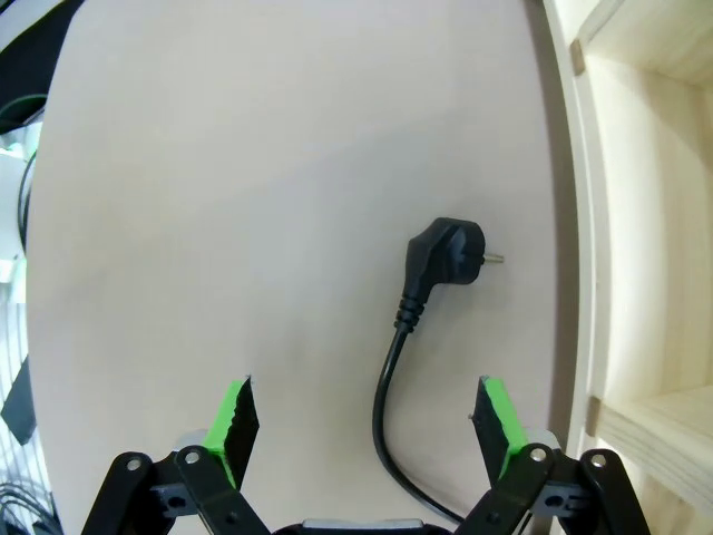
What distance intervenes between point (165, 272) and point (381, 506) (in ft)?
0.689

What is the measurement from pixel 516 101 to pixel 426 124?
6.5 cm

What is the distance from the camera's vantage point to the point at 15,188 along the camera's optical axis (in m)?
0.343

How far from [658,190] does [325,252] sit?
0.193 m

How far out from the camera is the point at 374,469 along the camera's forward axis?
0.237 m

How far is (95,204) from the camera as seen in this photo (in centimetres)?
24.9

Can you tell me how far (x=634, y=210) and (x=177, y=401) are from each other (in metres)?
0.293

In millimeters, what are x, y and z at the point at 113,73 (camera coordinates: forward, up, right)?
(251, 163, -195)

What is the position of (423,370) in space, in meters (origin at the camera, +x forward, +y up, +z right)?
(0.236, -0.056, 0.040)

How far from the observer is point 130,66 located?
250mm

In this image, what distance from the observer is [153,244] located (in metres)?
0.246

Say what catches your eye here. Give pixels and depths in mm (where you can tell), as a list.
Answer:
- cable (387, 378)
- stiff plug (445, 251): 209 mm
- shelf (658, 223): 162 mm
- table (223, 167): 245 mm

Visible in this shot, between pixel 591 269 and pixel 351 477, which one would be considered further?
pixel 351 477

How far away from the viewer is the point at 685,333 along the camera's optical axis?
16.1 centimetres

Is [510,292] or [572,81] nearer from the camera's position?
[572,81]

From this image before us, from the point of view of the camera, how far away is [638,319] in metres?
0.163

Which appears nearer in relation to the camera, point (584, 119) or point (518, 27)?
point (584, 119)

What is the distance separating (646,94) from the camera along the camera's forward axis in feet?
0.533
